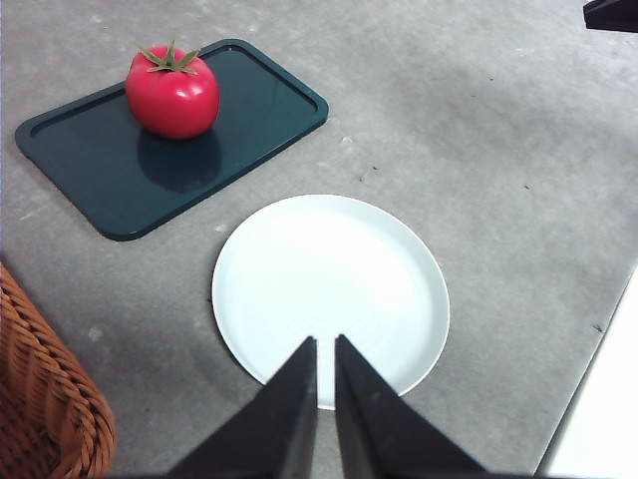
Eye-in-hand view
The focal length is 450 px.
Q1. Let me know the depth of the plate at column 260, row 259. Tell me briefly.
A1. Maybe 14.6 inches.

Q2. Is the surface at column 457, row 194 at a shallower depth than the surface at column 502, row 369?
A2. no

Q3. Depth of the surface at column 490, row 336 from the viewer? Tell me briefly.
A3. The surface at column 490, row 336 sits about 14.7 inches away.

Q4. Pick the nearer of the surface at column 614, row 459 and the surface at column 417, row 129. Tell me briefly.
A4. The surface at column 614, row 459 is closer.

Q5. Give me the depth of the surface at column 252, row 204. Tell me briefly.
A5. 16.1 inches, roughly.

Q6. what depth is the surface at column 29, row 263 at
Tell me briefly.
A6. Depth: 13.4 inches.

